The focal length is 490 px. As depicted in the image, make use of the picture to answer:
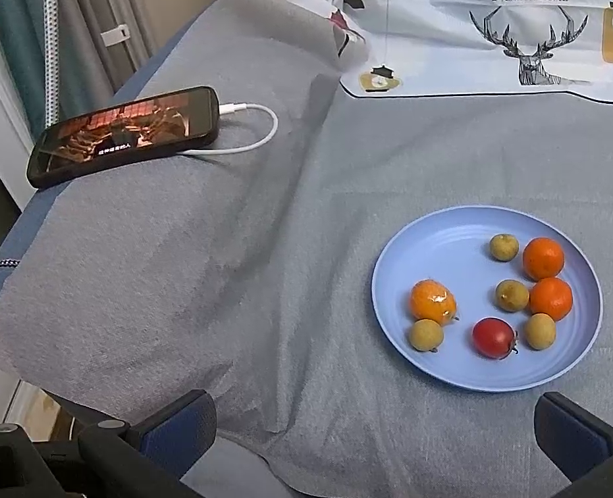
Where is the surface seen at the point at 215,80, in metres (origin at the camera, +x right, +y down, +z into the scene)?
(-0.086, -0.154, 0.426)

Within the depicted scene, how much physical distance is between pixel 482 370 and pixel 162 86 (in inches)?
14.29

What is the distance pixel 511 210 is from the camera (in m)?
0.465

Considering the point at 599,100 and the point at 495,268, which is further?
the point at 599,100

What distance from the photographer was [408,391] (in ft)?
1.142

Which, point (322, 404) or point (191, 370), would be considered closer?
point (191, 370)

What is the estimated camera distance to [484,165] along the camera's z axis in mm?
516

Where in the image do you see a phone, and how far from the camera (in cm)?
(126,133), 35.7 cm

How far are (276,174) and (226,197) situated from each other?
0.084 meters

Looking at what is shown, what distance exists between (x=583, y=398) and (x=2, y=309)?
1.347ft

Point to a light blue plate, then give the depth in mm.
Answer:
(432, 238), 438 mm

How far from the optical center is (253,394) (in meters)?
0.334

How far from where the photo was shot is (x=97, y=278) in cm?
28.2

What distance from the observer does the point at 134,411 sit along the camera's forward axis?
253 mm

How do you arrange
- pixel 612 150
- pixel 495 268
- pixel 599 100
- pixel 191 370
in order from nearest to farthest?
pixel 191 370
pixel 495 268
pixel 612 150
pixel 599 100

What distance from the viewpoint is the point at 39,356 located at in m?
0.251

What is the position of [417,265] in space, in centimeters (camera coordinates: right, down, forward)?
(9.7, 1.4, 42.3)

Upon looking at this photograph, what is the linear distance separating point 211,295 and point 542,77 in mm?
575

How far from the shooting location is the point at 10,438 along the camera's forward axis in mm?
83
